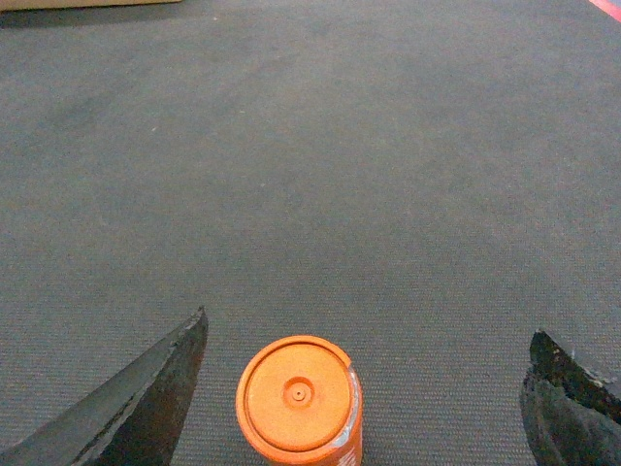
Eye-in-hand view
Q1. Point [109, 259] or point [289, 430], farther from camera?
A1. It's point [109, 259].

Q2. Which has the larger depth value, point [194, 374] or point [405, 295]?
A2. I'd go with point [405, 295].

Q3. Less than 30 centimetres from the camera: is that where point [192, 146] is?
A3. nope

Q4. In terms of distance to the camera, which is greater: point [575, 77] or point [416, 262]?
A4. Farther: point [575, 77]

Q5. Based on this photo, what's the distance between point [109, 259] and point [194, 374]?
A5. Somewhere around 24.6 centimetres.

Q6. What's the distance between point [289, 430] and point [416, 262]?
A6. Looks like 17.7 centimetres.

